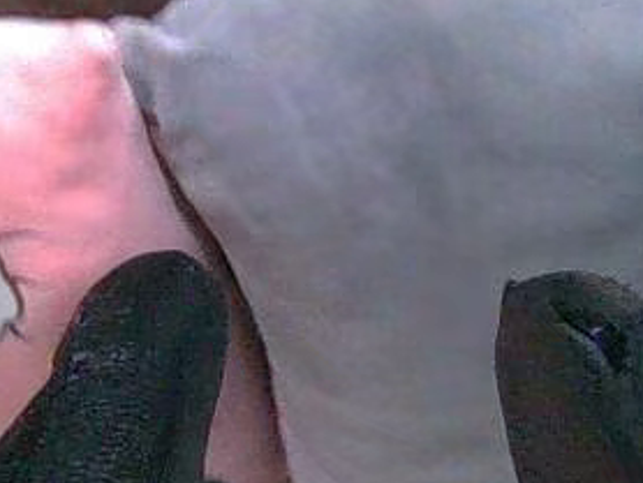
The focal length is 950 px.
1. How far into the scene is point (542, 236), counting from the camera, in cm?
Around 40.4 cm.
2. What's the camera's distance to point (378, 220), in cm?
Around 39.6 cm.
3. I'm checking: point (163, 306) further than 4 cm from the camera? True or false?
True.
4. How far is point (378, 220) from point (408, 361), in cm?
Around 8.9 cm.
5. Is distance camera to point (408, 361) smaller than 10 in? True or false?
False.
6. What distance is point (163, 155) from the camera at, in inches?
Around 15.5 in.
